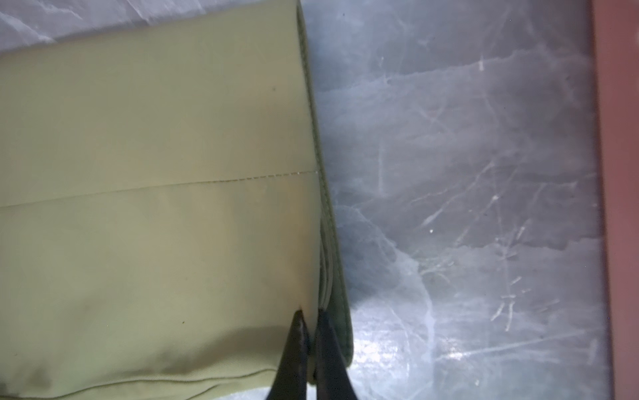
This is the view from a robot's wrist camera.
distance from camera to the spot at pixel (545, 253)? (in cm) 9.9 cm
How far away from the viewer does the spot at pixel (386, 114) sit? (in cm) 10.8 cm
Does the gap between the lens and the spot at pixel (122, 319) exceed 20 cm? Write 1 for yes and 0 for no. 0
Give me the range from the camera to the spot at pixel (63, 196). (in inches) 4.7 in
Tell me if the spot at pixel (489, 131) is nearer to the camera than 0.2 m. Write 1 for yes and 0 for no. 1
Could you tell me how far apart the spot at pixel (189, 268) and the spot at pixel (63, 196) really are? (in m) 0.080 m
